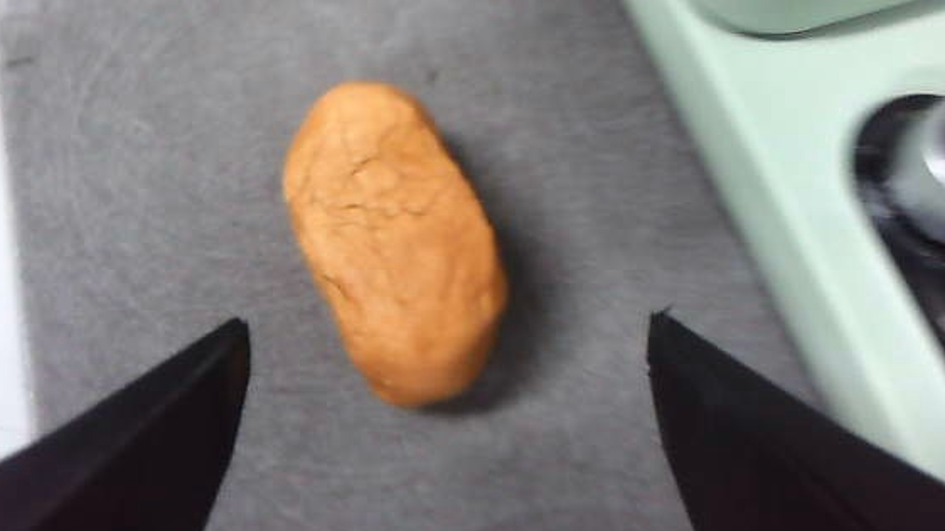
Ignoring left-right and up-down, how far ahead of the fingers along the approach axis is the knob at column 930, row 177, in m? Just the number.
0.057

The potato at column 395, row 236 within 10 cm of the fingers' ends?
yep

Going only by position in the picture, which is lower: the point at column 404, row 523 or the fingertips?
the point at column 404, row 523

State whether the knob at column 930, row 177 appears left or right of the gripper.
right

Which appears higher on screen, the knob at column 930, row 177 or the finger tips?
the knob at column 930, row 177

